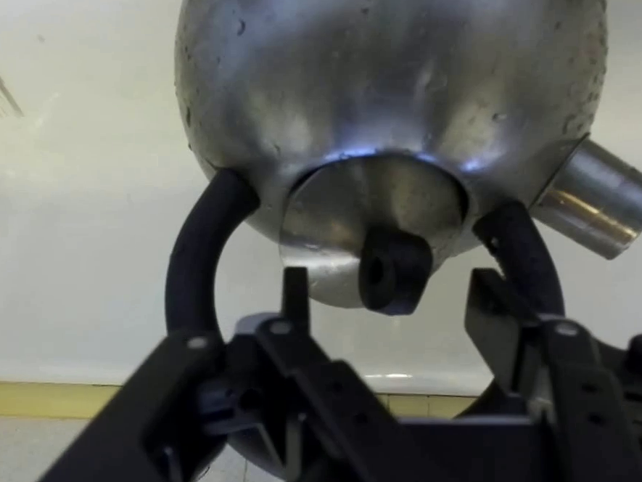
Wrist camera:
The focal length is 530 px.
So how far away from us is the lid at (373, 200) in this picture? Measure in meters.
0.153m

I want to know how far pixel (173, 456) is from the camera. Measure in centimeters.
9.5cm

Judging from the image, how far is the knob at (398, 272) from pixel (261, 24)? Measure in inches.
3.0in

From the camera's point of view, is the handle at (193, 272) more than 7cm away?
yes

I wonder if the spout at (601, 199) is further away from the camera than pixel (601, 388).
yes

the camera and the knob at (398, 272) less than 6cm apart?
no

